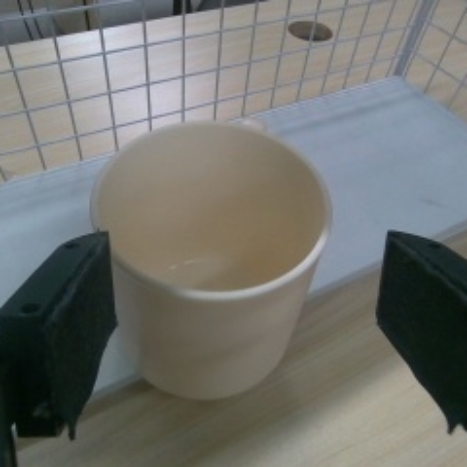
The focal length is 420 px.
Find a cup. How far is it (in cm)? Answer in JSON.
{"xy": [211, 203], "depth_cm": 19.9}
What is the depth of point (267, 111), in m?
0.337
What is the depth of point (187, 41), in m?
0.433
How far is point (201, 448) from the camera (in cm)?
19.1
